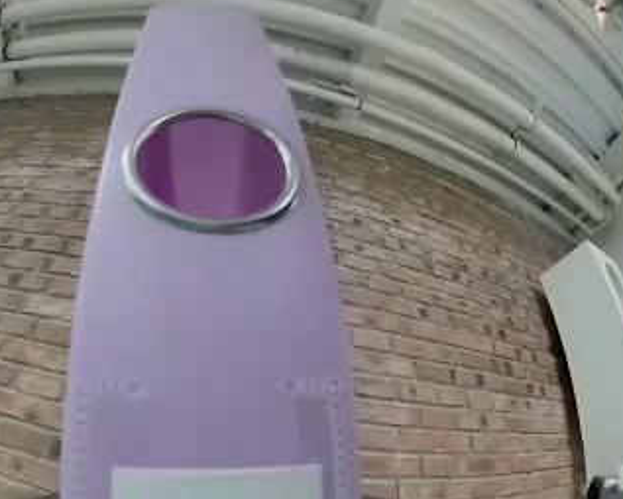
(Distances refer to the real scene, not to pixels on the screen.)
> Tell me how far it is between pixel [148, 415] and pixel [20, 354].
25.8 inches
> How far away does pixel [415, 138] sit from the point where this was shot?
65.1 inches
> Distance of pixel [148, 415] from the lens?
2.2 inches
